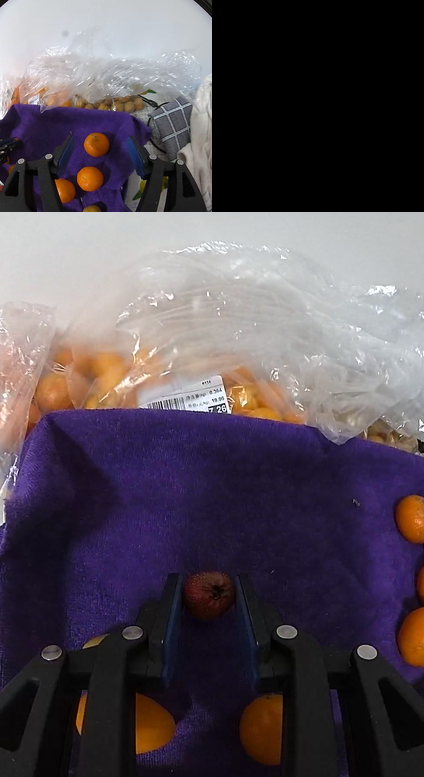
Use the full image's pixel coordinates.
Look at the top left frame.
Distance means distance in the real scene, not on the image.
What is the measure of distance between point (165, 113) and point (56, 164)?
0.183 m

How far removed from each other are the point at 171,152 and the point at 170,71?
4.93 inches

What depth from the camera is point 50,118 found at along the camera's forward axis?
20.1 cm

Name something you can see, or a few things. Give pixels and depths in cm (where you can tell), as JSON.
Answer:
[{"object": "orange", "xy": [96, 144], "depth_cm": 14.4}, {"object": "grey checked cloth", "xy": [172, 124], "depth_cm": 15.0}, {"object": "purple towel", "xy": [49, 124], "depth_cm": 20.0}, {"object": "white towel", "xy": [209, 130]}]

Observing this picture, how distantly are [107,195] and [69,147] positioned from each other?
0.344ft

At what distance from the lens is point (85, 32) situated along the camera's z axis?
0.130 m

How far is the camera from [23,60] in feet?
0.732

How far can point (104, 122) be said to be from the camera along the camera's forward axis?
0.182m

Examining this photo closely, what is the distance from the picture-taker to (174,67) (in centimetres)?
13.2

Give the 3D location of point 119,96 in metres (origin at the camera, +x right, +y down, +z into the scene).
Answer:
(0.020, -0.014, 0.146)

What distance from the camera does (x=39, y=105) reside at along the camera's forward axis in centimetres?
19.7

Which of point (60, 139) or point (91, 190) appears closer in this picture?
point (91, 190)

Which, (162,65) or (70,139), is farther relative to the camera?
(162,65)

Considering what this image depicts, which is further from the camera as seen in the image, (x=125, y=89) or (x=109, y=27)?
(x=109, y=27)

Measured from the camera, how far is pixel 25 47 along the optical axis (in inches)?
7.53

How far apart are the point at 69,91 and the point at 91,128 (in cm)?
8.8

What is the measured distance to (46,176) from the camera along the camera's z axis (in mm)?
45

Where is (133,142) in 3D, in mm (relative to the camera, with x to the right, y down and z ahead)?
(28, 35, 92)
